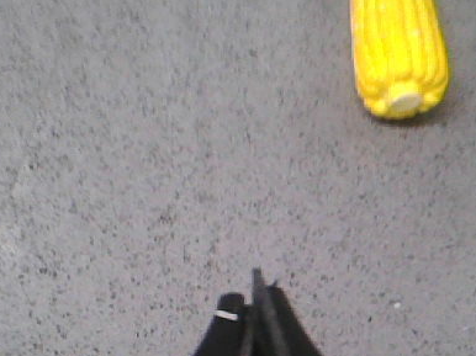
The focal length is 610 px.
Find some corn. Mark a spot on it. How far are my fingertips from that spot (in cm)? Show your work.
Where the fingertips would meet: at (259, 338), depth ≈ 11.7 cm
Corn: at (400, 56), depth ≈ 32.3 cm
Ahead = object depth - fingertip depth = 32.3 - 11.7 = 20.6 cm
Right of the fingertips ≈ 8.0 cm
Down from the fingertips ≈ -9.3 cm
Total distance = √(ahead² + right² + down²) = √(20.6² + 8.0² + (-9.3)²) = 24.0 cm
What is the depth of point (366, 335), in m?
0.277
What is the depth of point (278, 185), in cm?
32.6
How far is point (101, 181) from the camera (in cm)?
32.8
